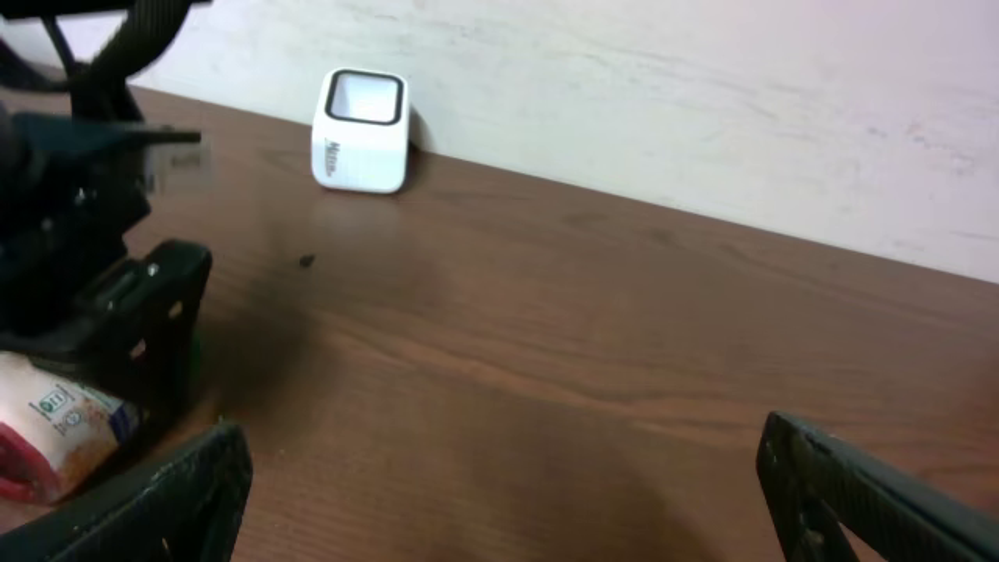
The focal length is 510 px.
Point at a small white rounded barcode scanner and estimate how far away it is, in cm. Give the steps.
Pixel: (362, 108)
Edge pixels: (312, 126), (407, 134)
Size in pixels = √((407 - 312)² + (134 - 126)²) = 95 px
Actual size ≈ 8.6 cm
Distance = focal length × actual size / size in pixels = 510 × 8.6 / 95 = 46.2 cm
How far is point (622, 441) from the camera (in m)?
0.29
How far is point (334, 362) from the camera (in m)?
0.31
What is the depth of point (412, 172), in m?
0.55
